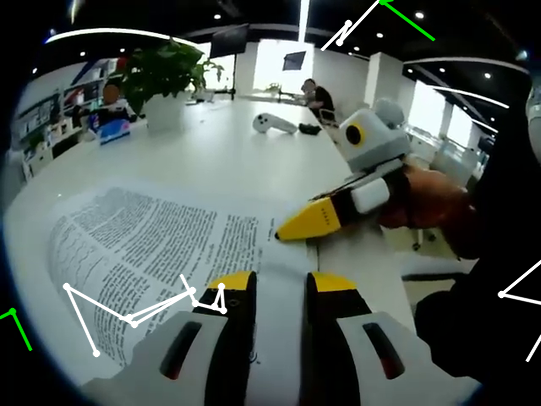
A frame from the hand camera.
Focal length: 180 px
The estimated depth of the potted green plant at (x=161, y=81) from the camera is 351 mm.
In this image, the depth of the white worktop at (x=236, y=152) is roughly 339 mm.
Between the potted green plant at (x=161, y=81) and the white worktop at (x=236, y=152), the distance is 358 mm.
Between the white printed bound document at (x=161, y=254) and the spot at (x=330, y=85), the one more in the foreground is the white printed bound document at (x=161, y=254).
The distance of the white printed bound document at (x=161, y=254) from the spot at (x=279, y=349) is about 116 mm.
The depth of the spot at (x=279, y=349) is 79 mm.
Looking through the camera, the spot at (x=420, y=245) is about 1128 mm away.
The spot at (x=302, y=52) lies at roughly 1998 mm from the camera.
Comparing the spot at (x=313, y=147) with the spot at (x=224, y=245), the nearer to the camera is the spot at (x=224, y=245).
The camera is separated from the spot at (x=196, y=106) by 1072 mm.
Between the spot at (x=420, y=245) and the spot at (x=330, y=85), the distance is 4611 mm.
